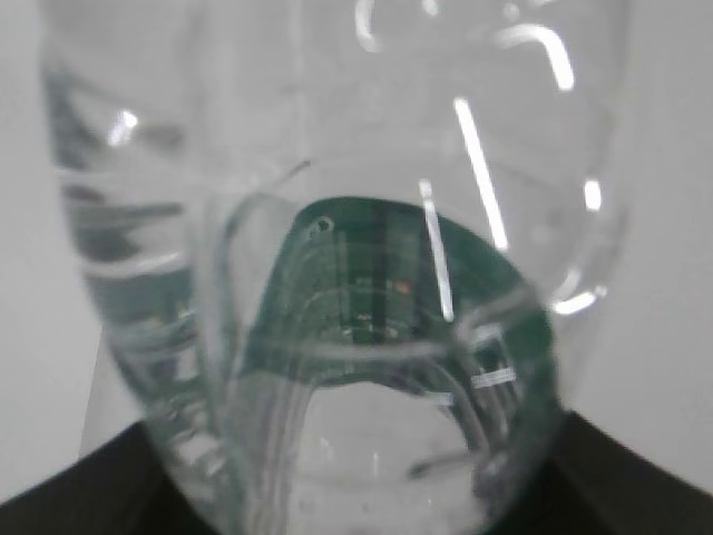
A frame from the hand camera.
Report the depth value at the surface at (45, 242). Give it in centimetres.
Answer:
36
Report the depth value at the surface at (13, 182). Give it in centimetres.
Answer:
35
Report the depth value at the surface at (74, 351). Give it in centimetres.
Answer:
36
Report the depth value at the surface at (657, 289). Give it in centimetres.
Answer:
25
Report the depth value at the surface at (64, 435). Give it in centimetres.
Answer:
35
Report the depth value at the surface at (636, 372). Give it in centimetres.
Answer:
25
